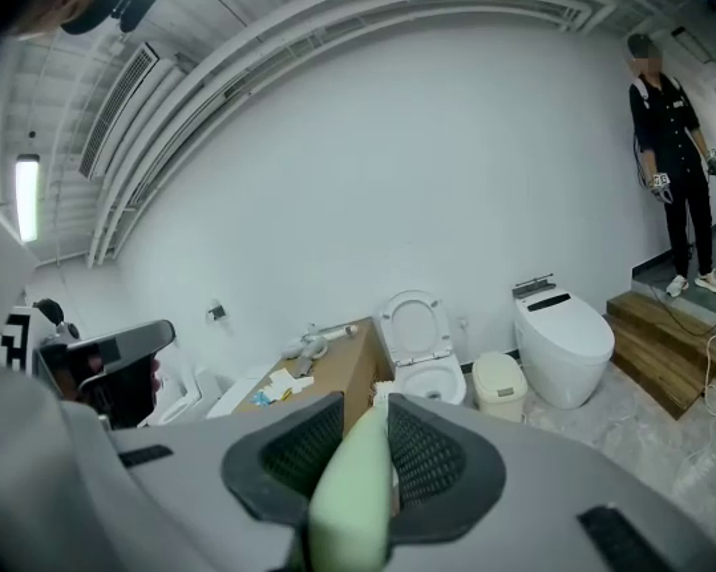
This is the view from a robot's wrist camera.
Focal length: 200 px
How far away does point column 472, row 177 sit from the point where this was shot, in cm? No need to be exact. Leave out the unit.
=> 103
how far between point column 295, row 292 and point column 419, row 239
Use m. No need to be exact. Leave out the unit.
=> 0.92
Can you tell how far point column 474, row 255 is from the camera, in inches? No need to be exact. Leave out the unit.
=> 44
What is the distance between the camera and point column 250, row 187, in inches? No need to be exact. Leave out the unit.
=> 53
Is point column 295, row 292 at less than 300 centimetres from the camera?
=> yes
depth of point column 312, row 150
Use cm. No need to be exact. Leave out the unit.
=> 120
